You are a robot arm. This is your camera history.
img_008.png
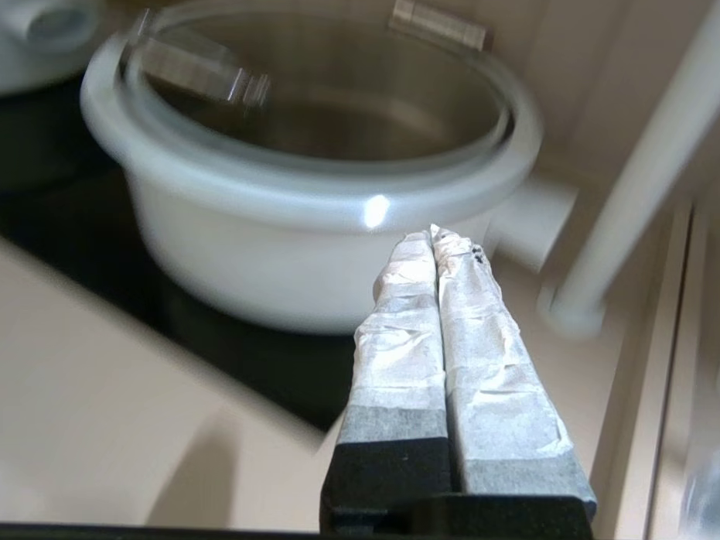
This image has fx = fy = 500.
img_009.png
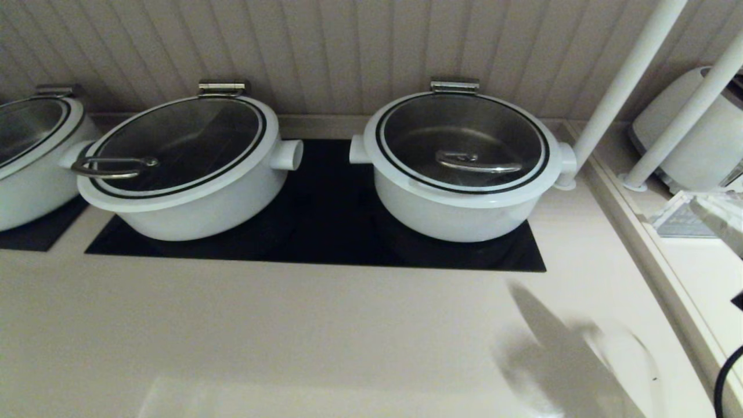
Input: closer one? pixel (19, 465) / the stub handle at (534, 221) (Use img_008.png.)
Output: Pixel (19, 465).
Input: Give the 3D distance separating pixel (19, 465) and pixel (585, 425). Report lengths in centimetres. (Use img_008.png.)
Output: 33.9 cm.
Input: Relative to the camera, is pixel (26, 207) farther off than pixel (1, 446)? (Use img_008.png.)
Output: Yes.
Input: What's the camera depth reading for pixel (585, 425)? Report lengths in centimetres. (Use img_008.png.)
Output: 32.6 cm.
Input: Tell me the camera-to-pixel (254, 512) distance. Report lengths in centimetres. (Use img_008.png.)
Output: 27.0 cm.
